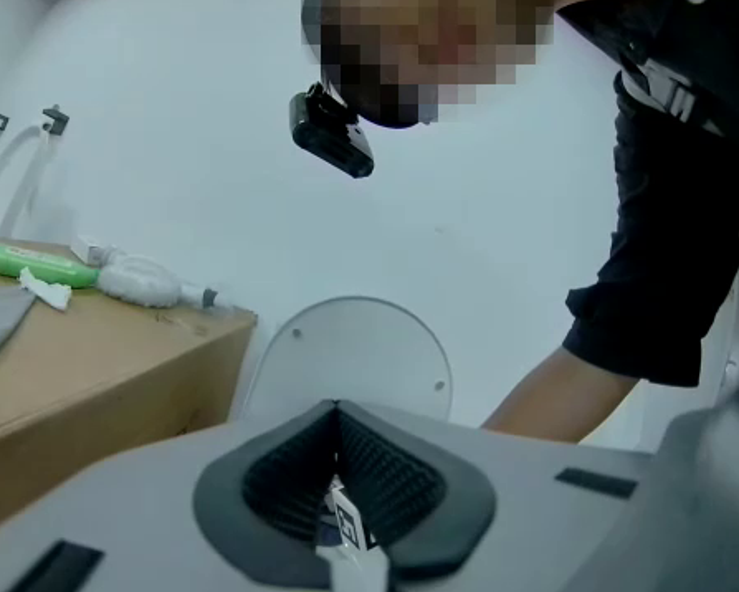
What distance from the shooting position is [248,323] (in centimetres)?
55.9

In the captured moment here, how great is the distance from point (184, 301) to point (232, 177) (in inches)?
14.52

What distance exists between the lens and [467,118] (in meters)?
0.64

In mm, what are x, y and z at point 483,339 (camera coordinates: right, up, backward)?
(323, -125, -690)

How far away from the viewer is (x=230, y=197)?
58.4 centimetres

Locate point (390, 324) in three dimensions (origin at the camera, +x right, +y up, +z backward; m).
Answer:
(0.037, -0.050, -0.433)

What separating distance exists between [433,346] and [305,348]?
0.22 m

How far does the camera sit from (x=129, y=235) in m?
0.55

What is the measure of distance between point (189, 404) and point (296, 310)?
1.119 feet

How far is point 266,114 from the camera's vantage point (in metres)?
0.58

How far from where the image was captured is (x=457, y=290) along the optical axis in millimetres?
670

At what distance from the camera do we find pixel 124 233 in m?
0.55

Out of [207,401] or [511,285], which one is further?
[511,285]

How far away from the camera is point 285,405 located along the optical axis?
0.40 meters

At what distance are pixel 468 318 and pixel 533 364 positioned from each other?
0.937 feet
